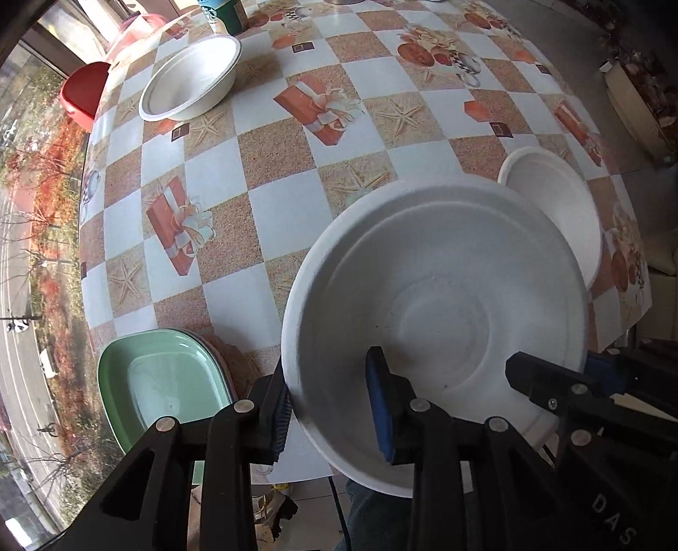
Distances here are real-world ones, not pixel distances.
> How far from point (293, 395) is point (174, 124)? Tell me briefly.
30.1 centimetres or so.
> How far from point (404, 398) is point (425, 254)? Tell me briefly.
6.4 centimetres or so.
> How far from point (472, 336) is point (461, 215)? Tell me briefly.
6.6 centimetres or so.
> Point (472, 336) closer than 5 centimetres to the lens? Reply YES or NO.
NO
